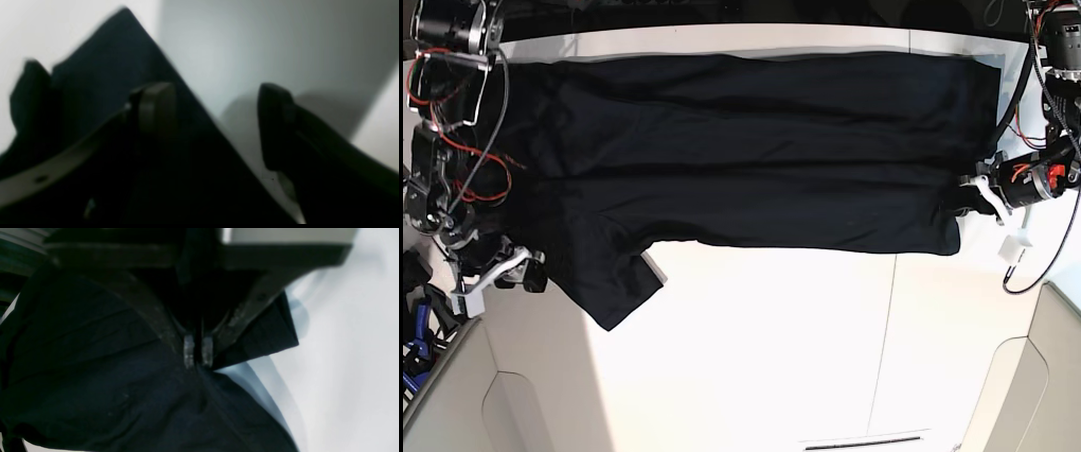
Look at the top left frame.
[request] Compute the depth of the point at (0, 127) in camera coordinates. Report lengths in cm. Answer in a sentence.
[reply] The estimated depth of the point at (0, 127) from the camera is 23.0cm.
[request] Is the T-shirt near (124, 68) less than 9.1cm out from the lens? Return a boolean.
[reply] false
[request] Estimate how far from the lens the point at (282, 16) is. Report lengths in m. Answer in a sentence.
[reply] In camera coordinates, the point at (282, 16) has a depth of 0.156m.
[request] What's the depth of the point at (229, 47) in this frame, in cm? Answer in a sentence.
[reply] The distance from the camera to the point at (229, 47) is 16.7cm.
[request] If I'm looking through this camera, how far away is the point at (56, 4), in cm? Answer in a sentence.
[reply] Seen from the camera, the point at (56, 4) lies at a depth of 23.0cm.
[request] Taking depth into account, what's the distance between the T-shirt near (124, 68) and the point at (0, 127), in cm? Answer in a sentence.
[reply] In the real scene, the T-shirt near (124, 68) and the point at (0, 127) are separated by 16.6cm, point to point.
